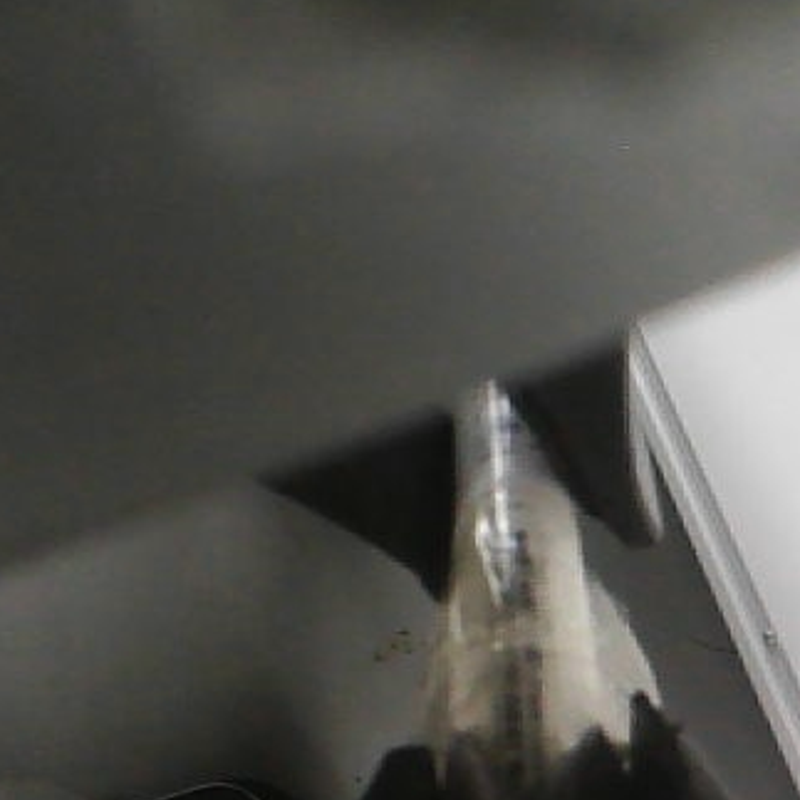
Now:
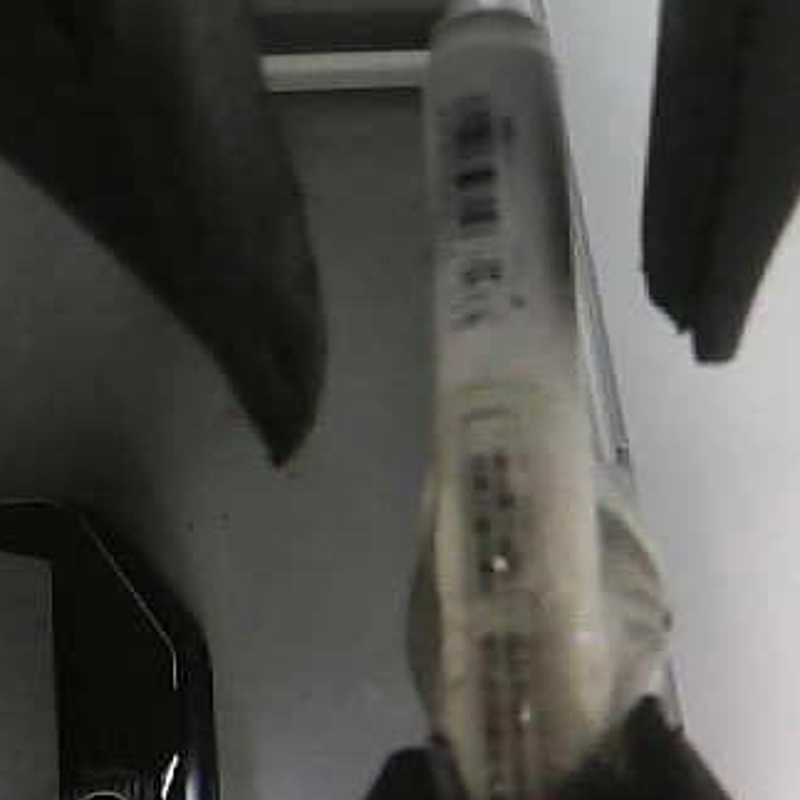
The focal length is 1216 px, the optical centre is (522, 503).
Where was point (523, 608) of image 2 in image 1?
moved
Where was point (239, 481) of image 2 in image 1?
[398, 725]
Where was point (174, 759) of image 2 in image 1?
out of view
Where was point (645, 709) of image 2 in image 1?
on the gripper
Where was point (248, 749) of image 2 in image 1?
out of view
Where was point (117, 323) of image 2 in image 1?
[257, 594]
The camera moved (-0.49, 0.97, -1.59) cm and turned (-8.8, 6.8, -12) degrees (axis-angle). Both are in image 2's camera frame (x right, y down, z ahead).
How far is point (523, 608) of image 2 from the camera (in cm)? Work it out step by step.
Same point in image 1: it moved, so can't triangulate
Depth by eye ≈ 11.0 cm
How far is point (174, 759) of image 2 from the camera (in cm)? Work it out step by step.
Same point in image 1: out of view, so can't triangulate
Depth by eye ≈ 93.1 cm
